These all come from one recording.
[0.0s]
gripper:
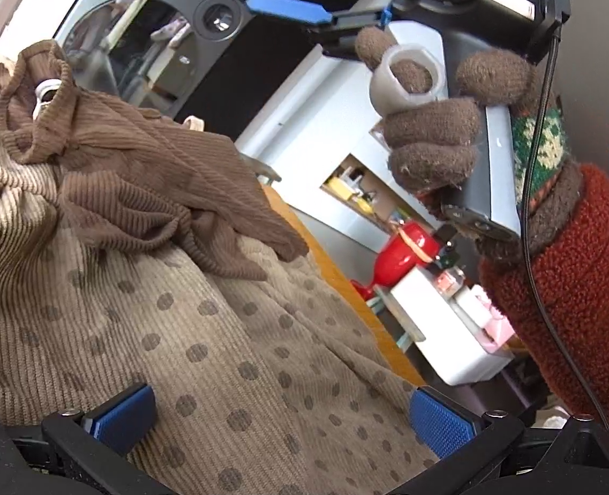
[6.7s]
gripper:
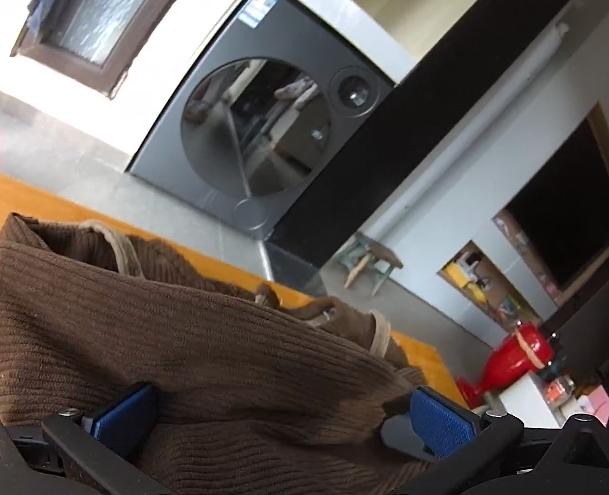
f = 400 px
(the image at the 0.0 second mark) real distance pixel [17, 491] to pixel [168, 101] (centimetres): 161.3
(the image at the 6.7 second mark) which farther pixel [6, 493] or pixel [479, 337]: pixel [479, 337]
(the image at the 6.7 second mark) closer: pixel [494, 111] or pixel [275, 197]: pixel [275, 197]
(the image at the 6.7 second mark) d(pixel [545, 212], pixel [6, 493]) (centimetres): 304.7
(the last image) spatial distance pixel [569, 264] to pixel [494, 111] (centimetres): 193.6
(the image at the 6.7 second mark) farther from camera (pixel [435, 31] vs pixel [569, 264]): pixel [569, 264]
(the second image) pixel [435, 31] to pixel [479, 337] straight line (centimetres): 258.2
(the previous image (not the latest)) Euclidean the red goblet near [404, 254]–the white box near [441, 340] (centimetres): 47.6
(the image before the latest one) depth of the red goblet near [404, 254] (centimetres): 197.2
